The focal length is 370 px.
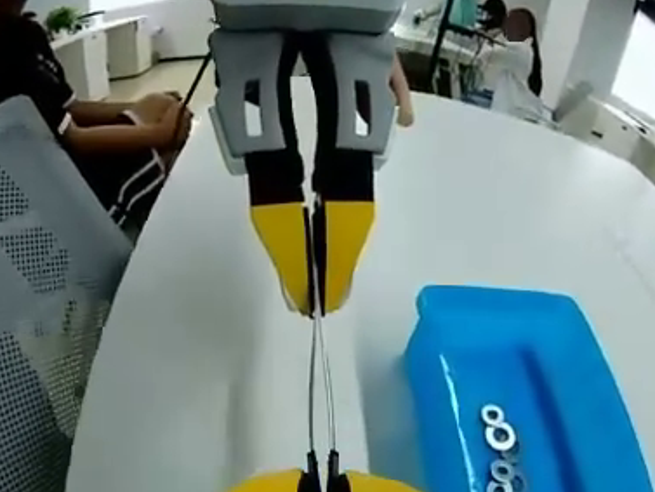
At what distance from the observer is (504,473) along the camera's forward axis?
0.159m

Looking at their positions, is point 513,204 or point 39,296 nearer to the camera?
point 39,296

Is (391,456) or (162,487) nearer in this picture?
(162,487)

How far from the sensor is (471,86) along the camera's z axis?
227.1 cm

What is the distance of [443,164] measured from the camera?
0.460m

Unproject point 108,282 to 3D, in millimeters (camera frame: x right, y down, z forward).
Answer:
(-174, 23, 256)

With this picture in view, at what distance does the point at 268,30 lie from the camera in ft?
0.455

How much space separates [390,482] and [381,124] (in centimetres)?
13.4

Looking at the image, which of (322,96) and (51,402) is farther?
(51,402)

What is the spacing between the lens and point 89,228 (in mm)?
238

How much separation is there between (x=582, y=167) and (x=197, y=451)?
808 millimetres

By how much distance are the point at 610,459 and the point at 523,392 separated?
7.9cm

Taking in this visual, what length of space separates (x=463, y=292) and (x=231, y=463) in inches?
6.08

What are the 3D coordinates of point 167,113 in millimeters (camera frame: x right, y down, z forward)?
(-366, -321, 766)

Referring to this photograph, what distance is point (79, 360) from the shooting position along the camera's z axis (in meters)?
0.212

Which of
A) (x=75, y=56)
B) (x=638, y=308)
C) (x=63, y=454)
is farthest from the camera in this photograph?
(x=75, y=56)

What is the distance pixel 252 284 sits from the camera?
0.253m

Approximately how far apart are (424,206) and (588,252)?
0.215m

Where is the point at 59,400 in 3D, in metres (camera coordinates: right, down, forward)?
(-0.183, 0.096, 0.184)

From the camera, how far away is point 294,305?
5.79 inches

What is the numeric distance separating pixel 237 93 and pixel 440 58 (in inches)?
95.19

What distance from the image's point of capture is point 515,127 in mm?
705

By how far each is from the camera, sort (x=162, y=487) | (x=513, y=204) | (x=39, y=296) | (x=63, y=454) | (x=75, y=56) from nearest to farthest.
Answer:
(x=162, y=487) < (x=63, y=454) < (x=39, y=296) < (x=513, y=204) < (x=75, y=56)
